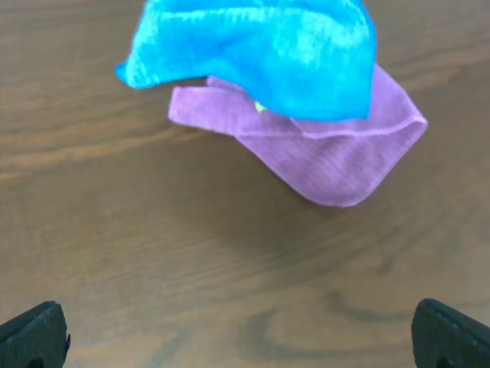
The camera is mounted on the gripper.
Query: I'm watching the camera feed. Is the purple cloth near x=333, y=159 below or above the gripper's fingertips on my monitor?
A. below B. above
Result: B
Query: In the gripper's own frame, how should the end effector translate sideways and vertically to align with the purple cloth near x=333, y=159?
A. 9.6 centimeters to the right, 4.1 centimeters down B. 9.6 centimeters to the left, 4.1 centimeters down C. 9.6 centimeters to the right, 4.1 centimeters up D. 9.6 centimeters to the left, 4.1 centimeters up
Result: A
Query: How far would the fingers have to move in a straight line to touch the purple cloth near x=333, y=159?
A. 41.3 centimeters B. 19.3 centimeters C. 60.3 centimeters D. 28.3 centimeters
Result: D
